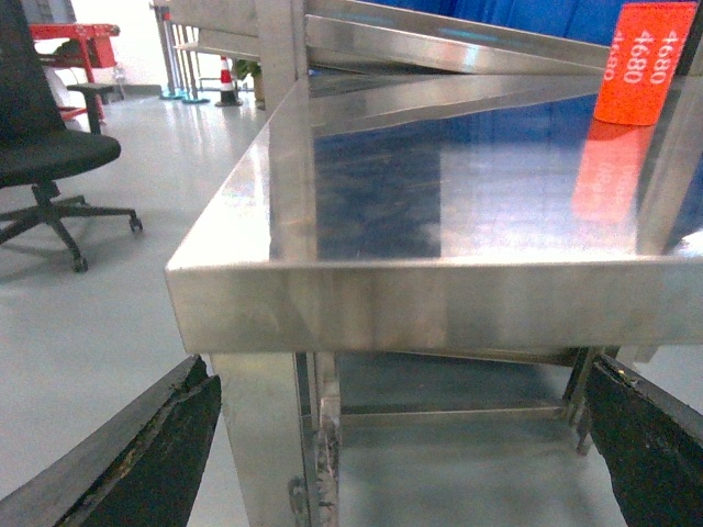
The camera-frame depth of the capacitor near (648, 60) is 13 inches.
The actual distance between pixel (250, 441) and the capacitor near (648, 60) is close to 15 inches.
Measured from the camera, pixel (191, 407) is 3 inches away.
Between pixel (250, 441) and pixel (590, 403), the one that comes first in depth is pixel (590, 403).
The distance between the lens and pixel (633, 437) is 3 inches.
